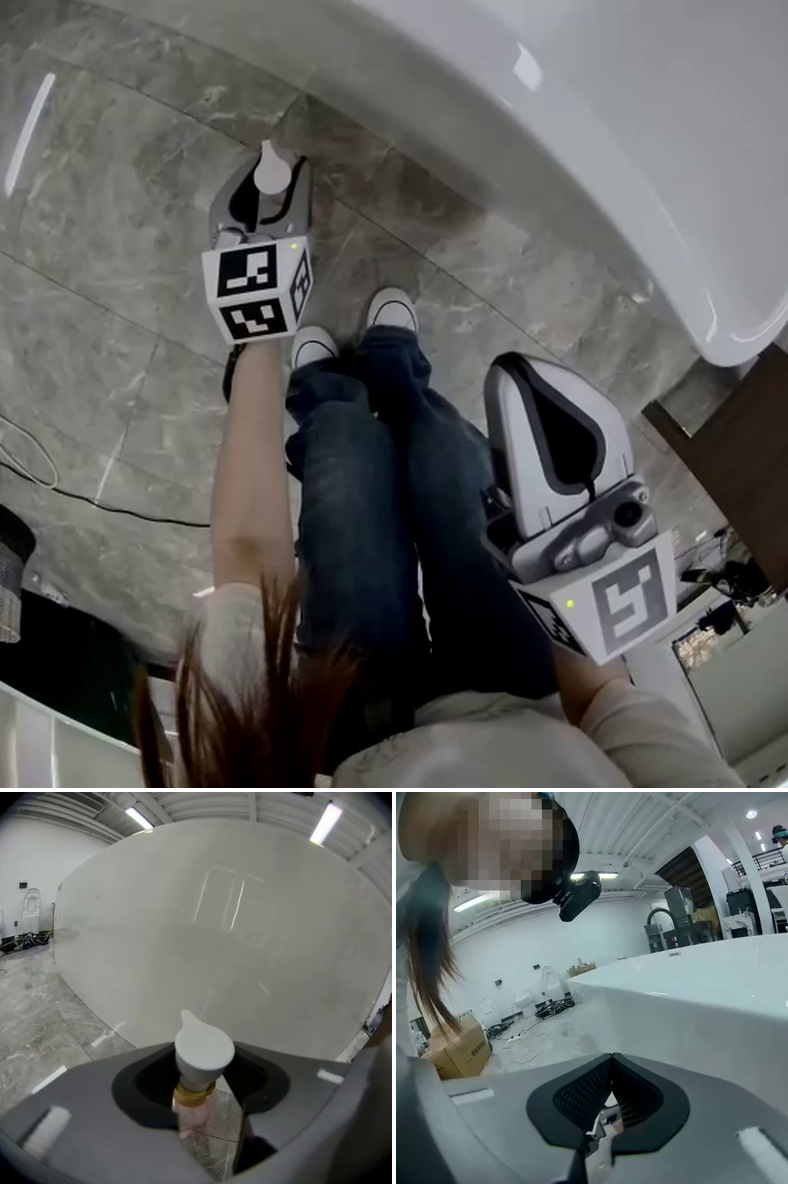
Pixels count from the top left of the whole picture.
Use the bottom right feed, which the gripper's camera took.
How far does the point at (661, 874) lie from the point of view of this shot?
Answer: 275.4 centimeters.
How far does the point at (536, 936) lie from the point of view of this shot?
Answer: 341.8 centimeters.
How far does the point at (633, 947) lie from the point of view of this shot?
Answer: 416.5 centimeters.
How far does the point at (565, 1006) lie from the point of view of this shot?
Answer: 246.3 centimeters.
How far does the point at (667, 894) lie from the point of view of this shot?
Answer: 271.1 centimeters.
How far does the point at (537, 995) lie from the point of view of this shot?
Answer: 354.6 centimeters.
